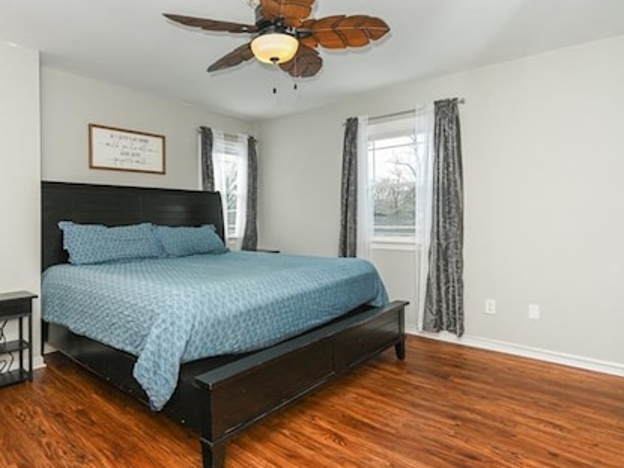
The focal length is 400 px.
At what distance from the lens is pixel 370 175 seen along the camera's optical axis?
4449 mm

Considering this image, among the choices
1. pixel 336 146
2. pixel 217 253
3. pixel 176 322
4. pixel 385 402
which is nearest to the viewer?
pixel 176 322

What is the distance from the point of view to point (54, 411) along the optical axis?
2.23m

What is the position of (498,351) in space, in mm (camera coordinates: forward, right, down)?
(3759, 1571, 1018)

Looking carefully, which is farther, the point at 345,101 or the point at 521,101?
the point at 345,101

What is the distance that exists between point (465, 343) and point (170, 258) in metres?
2.81

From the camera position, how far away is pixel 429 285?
13.2 feet

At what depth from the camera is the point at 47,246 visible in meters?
3.08

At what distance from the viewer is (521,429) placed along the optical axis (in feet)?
7.85

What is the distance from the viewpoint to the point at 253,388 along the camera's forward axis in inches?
76.7

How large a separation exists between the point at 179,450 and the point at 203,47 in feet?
9.03

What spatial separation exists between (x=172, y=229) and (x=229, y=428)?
7.91 ft

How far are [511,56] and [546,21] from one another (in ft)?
2.00

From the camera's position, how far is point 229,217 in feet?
16.5

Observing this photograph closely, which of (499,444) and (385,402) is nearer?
(499,444)

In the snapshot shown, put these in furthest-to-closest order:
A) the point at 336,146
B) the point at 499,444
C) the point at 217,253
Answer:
the point at 336,146 > the point at 217,253 > the point at 499,444

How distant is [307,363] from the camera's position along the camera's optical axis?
2335 mm

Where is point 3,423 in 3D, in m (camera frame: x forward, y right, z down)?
(2.05, -1.76, 1.08)

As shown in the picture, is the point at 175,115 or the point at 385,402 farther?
the point at 175,115

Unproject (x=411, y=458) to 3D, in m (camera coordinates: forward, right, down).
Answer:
(2.04, 0.46, 1.09)

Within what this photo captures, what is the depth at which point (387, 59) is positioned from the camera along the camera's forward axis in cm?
348

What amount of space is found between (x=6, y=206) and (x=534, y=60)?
4297 millimetres

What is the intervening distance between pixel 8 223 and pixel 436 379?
132 inches
